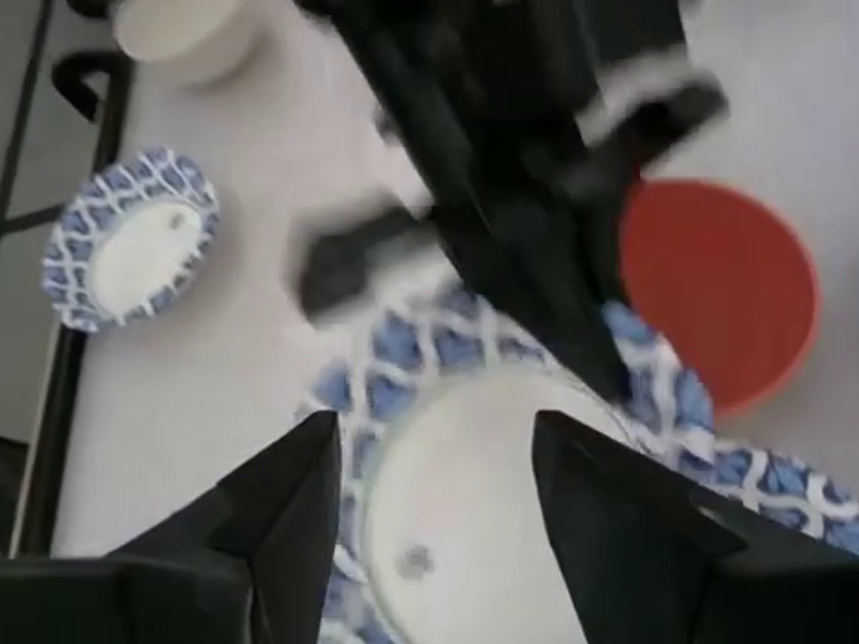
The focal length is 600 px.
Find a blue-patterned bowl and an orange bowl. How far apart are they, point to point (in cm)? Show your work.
Blue-patterned bowl: pixel (131, 238), depth ≈ 58.8 cm
Orange bowl: pixel (716, 264), depth ≈ 36.9 cm
Gap in the image plane ≈ 46.0 cm
Depth gap = 58.8 - 36.9 = 21.9 cm
Straight-line distance = √(gap in the image plane² + depth gap²) = √(46.0² + 21.9²) = 50.9 cm
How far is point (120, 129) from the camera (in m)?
0.663
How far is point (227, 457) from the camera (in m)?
0.470
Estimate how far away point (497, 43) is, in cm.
18.4
